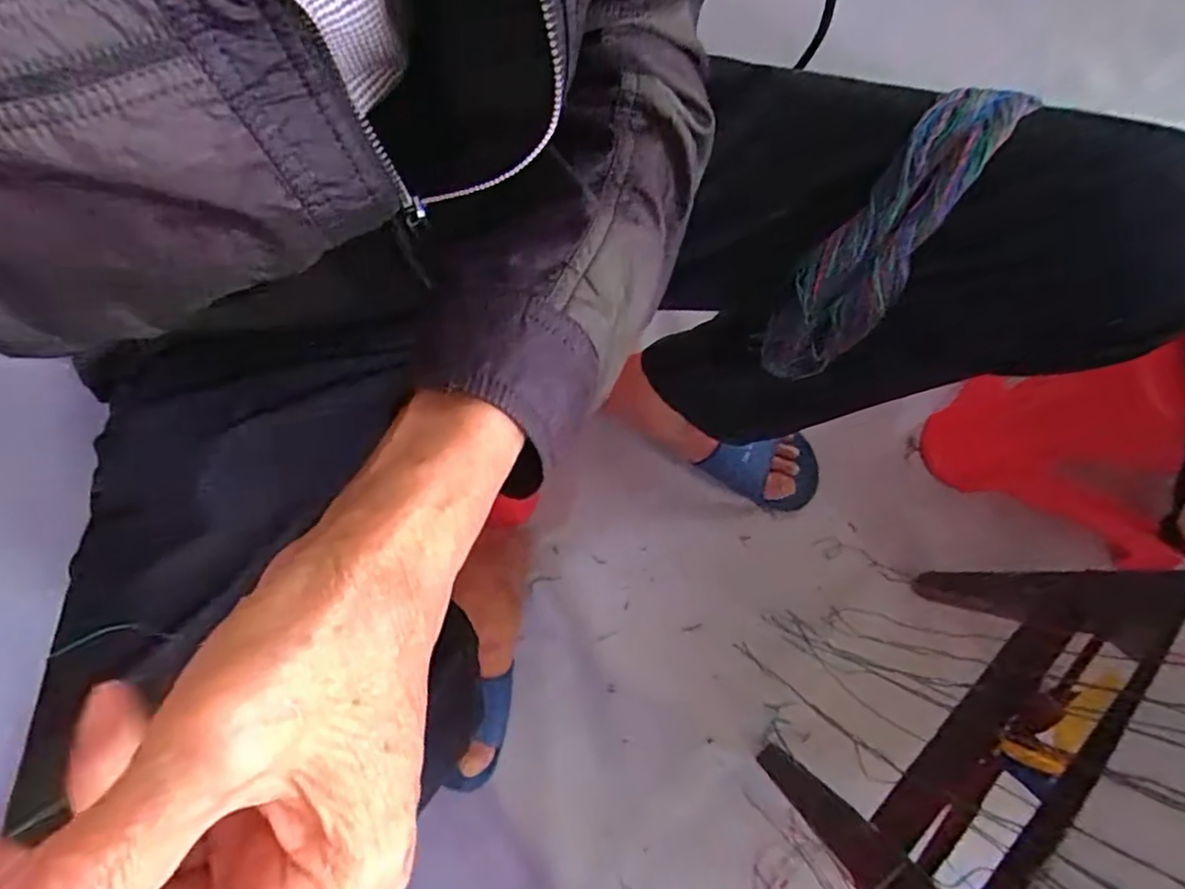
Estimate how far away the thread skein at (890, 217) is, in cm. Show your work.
Opposite edges: (991, 89), (776, 376)
Physical size ≈ 20.1 cm
Apparent size = √((991 - 776)² + (376 - 89)²) = 359 px
Focal length ≈ 680 px
Depth = focal length × physical size / apparent size = 680 × 20.1 / 359 = 38.1 cm
